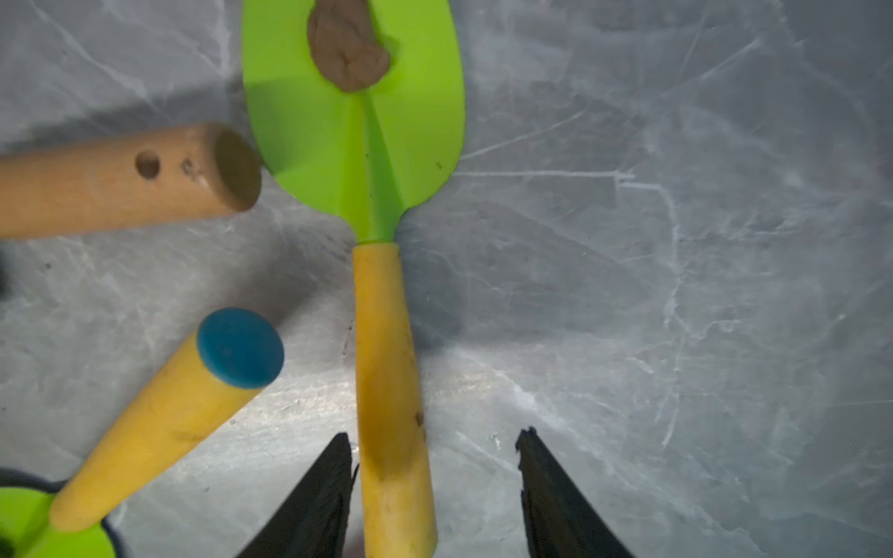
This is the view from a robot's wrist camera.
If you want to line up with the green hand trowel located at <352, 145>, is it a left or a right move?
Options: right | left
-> left
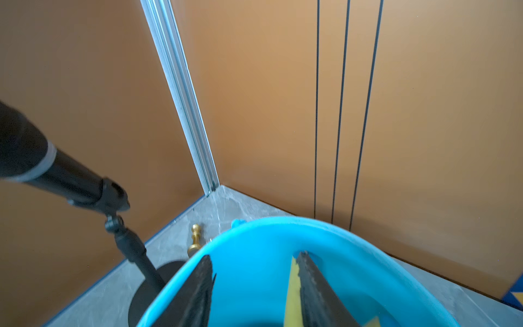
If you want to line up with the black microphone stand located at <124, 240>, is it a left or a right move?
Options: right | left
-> left
